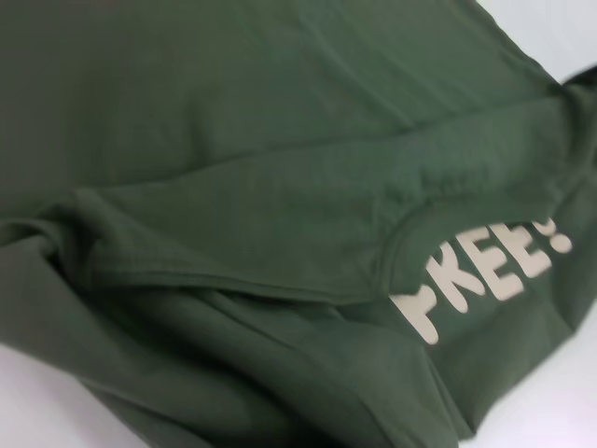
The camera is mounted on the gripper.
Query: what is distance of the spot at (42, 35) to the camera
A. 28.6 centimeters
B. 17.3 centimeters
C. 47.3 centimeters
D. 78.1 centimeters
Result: A
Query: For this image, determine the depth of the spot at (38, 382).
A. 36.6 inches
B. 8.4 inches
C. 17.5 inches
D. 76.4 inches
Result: B
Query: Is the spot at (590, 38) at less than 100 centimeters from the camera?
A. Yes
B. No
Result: A
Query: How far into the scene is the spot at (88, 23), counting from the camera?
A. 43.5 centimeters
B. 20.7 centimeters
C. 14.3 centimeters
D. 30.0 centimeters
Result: D
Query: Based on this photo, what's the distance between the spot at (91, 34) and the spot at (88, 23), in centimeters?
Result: 0.7 centimeters
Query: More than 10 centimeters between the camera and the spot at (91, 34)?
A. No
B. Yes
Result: B
